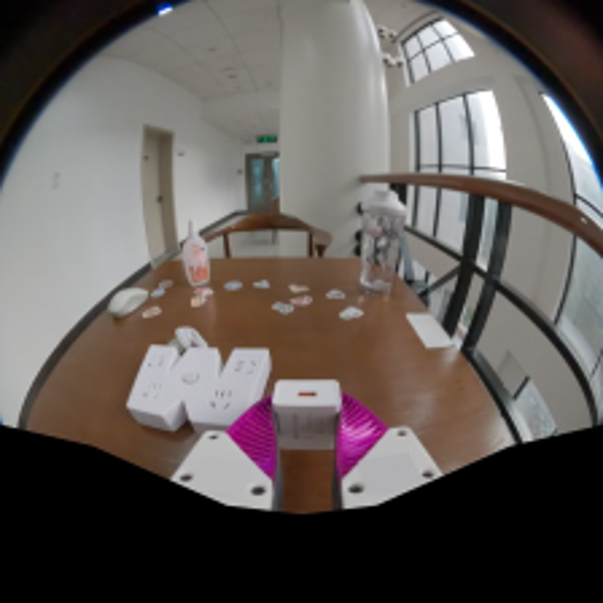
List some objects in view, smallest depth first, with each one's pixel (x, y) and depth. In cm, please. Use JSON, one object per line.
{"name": "white card", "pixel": [429, 329], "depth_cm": 35.7}
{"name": "white computer mouse", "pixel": [125, 302], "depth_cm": 37.3}
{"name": "clear plastic bottle", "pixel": [383, 214], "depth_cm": 38.5}
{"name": "small sticker", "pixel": [351, 313], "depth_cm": 40.6}
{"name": "small sticker", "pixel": [284, 308], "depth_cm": 41.9}
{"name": "white glue bottle", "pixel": [195, 249], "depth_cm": 45.9}
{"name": "wooden chair", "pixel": [318, 240], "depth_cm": 88.6}

